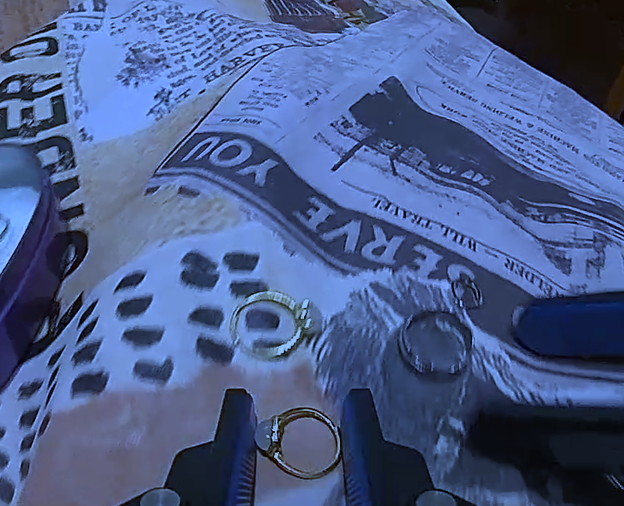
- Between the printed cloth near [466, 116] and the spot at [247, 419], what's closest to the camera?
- The spot at [247, 419]
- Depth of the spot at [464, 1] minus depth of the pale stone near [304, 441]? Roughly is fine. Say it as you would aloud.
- One hundred eighty-six centimetres
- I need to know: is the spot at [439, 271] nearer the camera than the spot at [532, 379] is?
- No
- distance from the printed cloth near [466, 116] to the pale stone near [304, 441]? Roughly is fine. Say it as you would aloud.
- Twenty-two centimetres
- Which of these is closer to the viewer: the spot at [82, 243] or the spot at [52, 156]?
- The spot at [82, 243]
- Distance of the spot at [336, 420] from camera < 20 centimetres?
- Yes
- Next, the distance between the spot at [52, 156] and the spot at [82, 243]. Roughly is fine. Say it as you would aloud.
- Six centimetres
